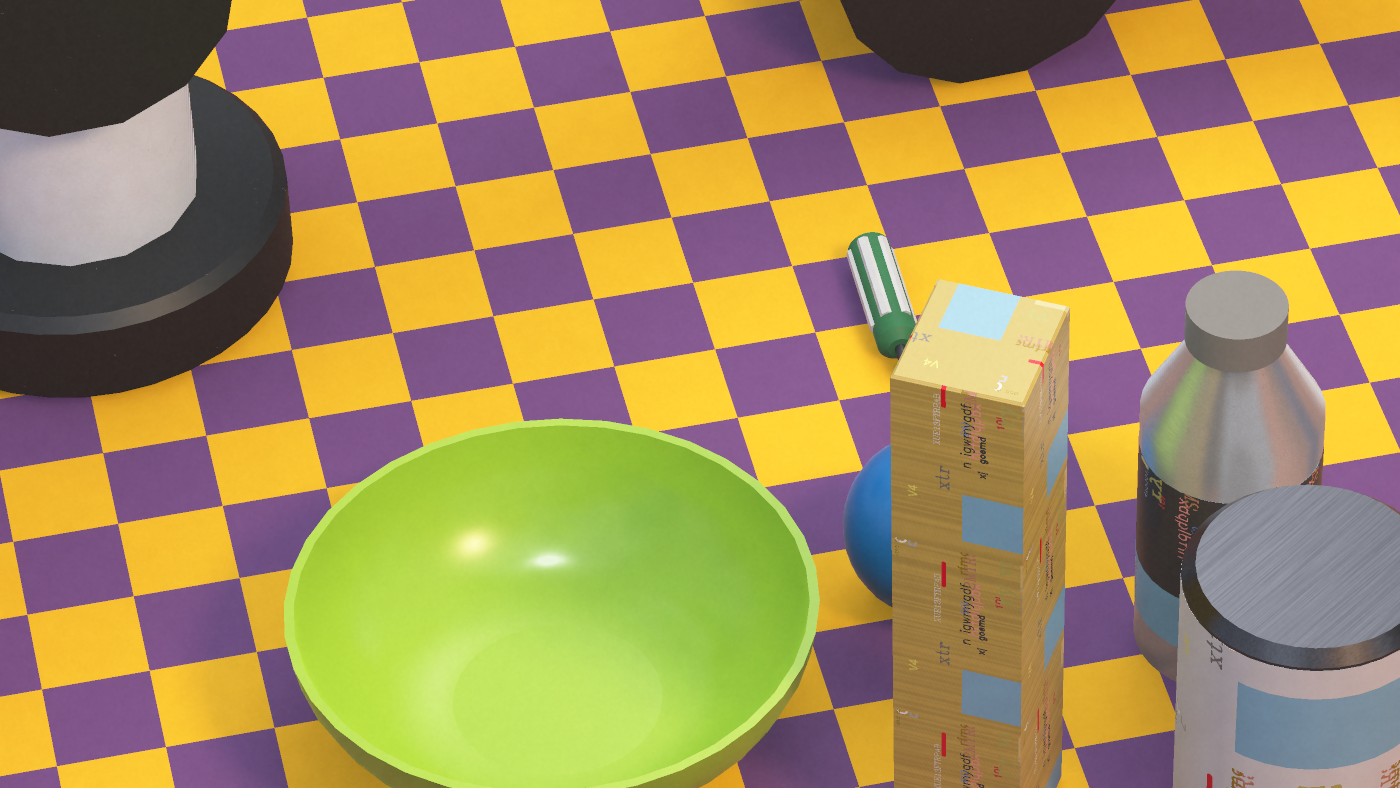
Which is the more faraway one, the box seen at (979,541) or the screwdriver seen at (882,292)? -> the screwdriver
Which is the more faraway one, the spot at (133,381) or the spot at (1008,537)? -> the spot at (133,381)
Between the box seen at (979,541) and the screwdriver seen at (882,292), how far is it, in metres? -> about 0.27 m
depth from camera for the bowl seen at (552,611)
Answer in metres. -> about 1.85 m
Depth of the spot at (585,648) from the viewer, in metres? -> about 1.84 m
